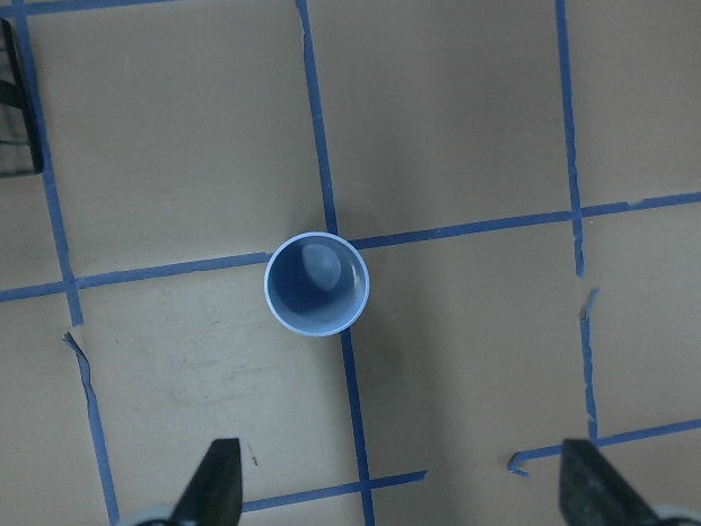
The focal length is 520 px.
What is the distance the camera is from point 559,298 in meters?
0.52

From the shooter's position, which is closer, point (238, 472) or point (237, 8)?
point (238, 472)

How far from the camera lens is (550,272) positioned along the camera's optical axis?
0.52 m

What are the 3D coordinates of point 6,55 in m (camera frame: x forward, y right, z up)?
(0.446, -0.292, 0.176)

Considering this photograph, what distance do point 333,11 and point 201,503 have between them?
455 millimetres

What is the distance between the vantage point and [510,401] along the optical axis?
0.53 metres

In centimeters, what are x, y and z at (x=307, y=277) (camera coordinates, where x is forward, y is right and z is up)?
(49.5, -4.0, -1.3)

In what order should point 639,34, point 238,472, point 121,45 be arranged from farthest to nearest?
point 639,34 → point 121,45 → point 238,472

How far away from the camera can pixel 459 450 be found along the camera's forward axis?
0.53 m

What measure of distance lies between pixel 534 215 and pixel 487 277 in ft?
0.25

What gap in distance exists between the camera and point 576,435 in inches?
21.05

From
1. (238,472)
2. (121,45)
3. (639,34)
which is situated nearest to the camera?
(238,472)

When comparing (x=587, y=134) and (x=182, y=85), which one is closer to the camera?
(x=182, y=85)

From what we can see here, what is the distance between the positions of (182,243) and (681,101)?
0.50 m

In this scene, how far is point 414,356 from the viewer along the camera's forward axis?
511 mm

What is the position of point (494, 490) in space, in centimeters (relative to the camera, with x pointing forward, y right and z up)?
(53.2, 14.8, -23.2)

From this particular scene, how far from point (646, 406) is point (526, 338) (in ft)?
0.50

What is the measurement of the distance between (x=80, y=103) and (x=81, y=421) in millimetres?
288

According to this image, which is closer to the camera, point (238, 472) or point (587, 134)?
point (238, 472)

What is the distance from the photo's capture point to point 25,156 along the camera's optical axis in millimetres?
458

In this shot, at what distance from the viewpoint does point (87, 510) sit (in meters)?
0.50

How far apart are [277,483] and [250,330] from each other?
6.08 inches

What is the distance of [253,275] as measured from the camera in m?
0.49
